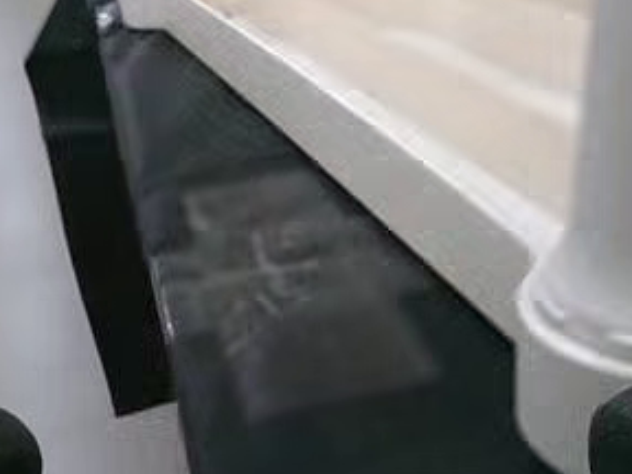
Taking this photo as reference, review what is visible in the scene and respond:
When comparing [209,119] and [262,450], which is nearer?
[262,450]

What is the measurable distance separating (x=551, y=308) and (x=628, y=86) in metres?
0.052

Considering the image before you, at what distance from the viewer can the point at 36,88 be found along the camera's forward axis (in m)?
0.907

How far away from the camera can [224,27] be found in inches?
18.58

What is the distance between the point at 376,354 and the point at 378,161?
84mm

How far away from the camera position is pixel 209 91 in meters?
0.493

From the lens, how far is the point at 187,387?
0.259 metres

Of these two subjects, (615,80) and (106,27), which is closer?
(615,80)

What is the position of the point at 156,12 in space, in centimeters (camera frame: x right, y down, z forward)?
(-10.5, -14.7, 60.1)

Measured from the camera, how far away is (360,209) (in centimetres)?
35.0

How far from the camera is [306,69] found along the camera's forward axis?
1.239 ft

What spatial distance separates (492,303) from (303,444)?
0.245ft

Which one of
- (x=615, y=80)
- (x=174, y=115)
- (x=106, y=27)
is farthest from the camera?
(x=106, y=27)

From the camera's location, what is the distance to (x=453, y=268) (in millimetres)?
283

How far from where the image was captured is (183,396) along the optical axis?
256mm

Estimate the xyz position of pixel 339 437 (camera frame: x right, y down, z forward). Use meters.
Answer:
(0.006, 0.052, 0.227)

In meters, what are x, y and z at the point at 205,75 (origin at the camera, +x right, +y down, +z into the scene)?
(-0.064, -0.090, 0.517)

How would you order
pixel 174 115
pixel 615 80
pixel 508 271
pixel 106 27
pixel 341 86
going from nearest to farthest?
pixel 615 80
pixel 508 271
pixel 341 86
pixel 174 115
pixel 106 27

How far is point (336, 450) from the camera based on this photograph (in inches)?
8.77

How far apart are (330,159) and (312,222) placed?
0.036 m

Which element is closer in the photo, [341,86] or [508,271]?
[508,271]

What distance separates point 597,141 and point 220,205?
205mm

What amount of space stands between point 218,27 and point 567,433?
0.343 metres
